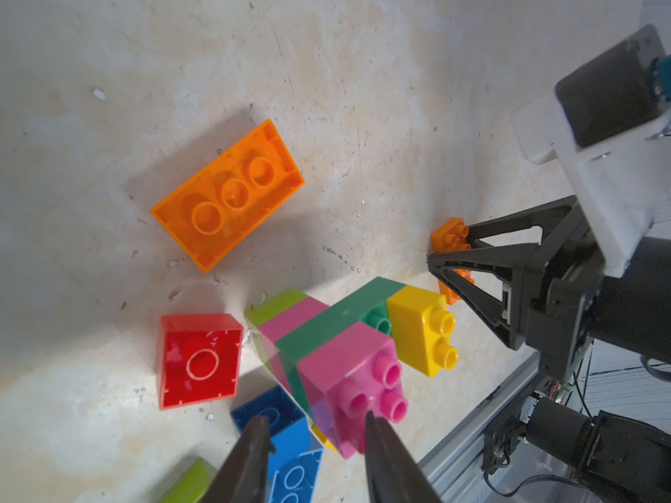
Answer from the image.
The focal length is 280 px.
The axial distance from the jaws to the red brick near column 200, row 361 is 1 inch.
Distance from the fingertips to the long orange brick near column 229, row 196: 4 inches.
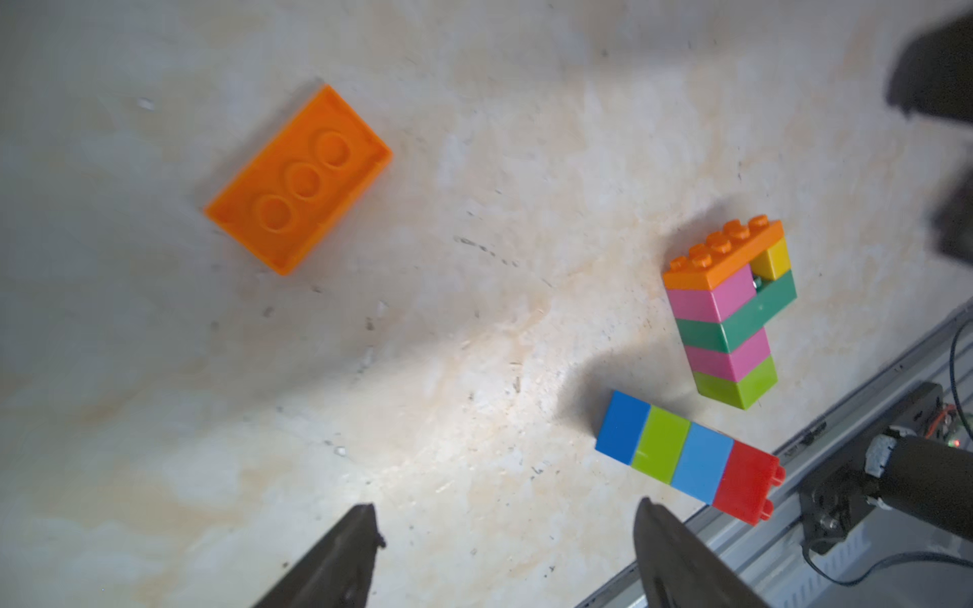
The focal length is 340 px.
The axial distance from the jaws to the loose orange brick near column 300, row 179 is 3 inches.
